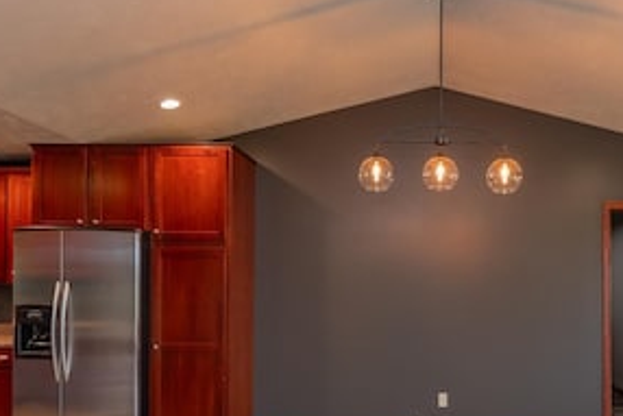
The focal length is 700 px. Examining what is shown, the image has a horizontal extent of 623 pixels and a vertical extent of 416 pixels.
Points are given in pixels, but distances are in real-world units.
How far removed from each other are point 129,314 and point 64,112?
58.3 inches

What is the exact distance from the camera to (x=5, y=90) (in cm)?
464

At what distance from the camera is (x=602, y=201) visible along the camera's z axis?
5807 mm

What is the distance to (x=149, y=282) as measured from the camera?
5596 mm

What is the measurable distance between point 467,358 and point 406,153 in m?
1.84

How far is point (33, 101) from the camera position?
486 cm

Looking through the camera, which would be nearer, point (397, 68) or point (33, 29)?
point (33, 29)

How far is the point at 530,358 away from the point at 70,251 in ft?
12.2

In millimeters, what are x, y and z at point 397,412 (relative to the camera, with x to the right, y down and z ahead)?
(740, 1756, 5851)

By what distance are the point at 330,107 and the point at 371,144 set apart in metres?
0.46

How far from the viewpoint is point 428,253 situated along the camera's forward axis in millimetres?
5987

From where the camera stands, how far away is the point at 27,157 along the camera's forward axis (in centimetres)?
643

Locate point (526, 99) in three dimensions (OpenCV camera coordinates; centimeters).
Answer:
(178, -90, 572)

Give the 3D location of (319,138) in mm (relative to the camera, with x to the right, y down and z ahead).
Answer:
(95, -585, 6216)

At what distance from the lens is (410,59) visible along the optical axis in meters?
5.32

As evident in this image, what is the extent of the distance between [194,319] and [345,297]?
1.27 meters

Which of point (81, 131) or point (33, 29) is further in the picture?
point (81, 131)

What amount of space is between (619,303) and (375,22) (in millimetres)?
5782

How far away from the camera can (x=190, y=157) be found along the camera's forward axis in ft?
18.7

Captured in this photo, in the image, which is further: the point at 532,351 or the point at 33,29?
the point at 532,351

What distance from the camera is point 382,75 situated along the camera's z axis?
5558mm
